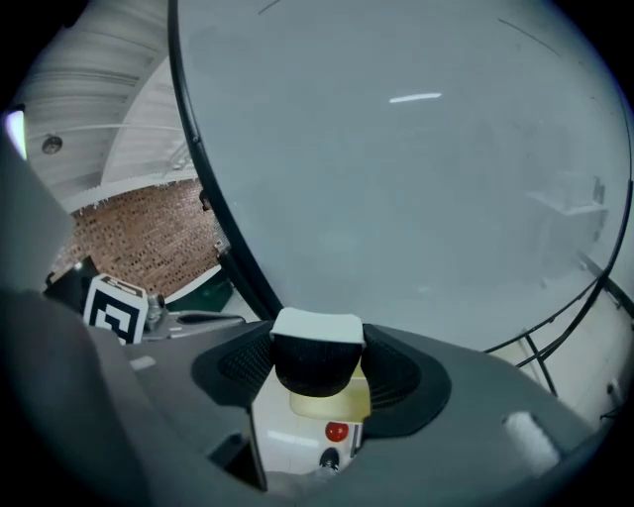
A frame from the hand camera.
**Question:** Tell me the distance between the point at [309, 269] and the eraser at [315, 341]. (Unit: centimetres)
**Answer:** Around 6.8 centimetres.

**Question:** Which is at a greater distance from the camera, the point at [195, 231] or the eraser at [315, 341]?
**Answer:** The point at [195, 231] is farther.

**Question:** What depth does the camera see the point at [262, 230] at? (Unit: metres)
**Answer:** Its depth is about 0.122 metres.

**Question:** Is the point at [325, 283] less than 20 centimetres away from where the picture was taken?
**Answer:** yes

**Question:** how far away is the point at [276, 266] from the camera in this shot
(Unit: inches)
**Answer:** Its depth is about 5.4 inches.

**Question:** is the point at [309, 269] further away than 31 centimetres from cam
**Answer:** no

